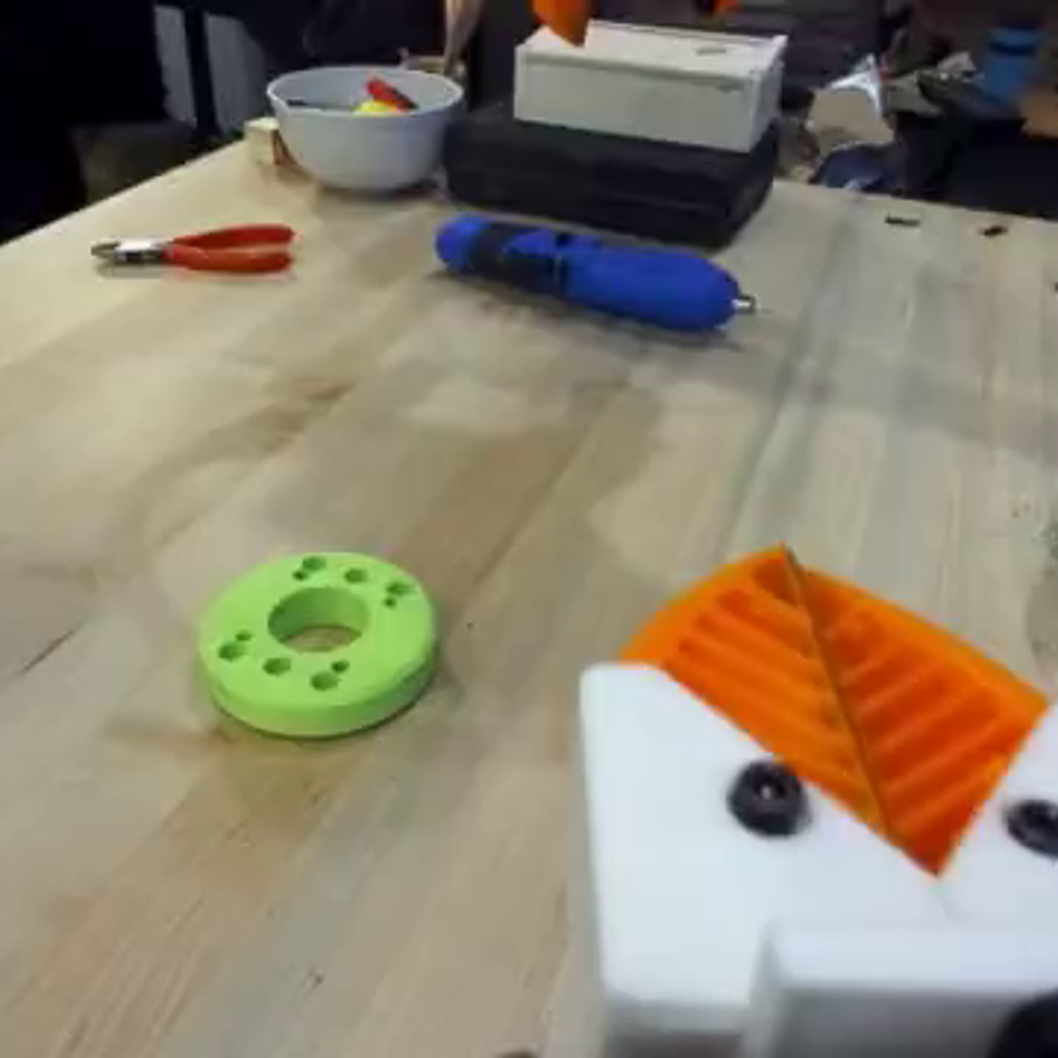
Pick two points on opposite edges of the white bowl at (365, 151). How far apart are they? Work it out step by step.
Real span ~ 12.5 cm
Edges: (280, 127), (445, 127)
Span in pixels = 445 - 280 = 165 px
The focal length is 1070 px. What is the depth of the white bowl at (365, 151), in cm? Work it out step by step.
Distance from the camera = focal length * real span / span in pixels = 1070 * 12.5 / 165 = 81.1 cm
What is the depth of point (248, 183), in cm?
87.5
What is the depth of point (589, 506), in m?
0.507
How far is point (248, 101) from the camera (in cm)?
250.1
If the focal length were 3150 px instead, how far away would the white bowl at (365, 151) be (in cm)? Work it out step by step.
Distance from the camera = focal length * real span / span in pixels = 3150 * 12.5 / 165 = 238.6 cm
